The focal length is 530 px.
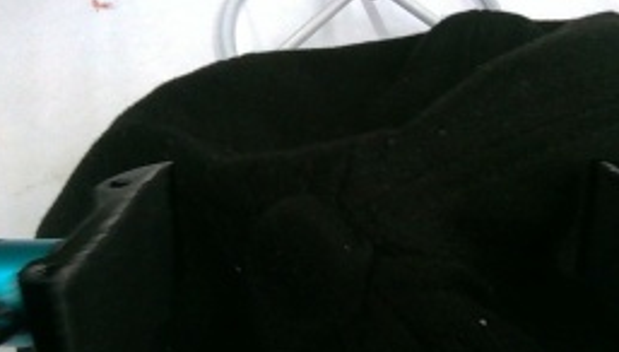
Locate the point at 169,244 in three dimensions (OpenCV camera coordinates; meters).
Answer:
(-0.026, 0.013, 0.099)

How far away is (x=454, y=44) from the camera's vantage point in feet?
0.543

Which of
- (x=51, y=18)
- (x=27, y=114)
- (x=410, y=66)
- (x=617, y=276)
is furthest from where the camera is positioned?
(x=51, y=18)

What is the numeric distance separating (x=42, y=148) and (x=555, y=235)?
192 millimetres

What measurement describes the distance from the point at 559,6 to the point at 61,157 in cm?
24.3

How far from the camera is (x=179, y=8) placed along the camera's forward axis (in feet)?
0.846

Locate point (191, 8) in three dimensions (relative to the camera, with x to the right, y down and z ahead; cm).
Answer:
(-5.8, -8.2, 25.8)

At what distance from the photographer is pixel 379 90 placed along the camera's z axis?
0.165 m

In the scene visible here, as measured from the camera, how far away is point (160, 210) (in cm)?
9.5

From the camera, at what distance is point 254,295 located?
101 mm

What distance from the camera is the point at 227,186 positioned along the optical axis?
4.20 inches

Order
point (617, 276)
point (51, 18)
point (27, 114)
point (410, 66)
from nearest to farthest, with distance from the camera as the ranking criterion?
point (617, 276) → point (410, 66) → point (27, 114) → point (51, 18)

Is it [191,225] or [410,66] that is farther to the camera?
[410,66]

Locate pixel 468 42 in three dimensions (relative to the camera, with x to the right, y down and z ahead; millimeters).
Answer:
(50, -42, 164)

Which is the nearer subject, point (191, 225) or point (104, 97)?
point (191, 225)

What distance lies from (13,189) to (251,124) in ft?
0.363

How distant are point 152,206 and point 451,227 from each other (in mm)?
56

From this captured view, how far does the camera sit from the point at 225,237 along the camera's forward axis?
10.6 cm

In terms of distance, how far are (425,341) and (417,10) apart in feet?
0.634

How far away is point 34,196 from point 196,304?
126 mm

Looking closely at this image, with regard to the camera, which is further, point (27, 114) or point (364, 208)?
point (27, 114)

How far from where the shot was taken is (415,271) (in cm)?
9.7

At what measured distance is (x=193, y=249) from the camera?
10.8cm
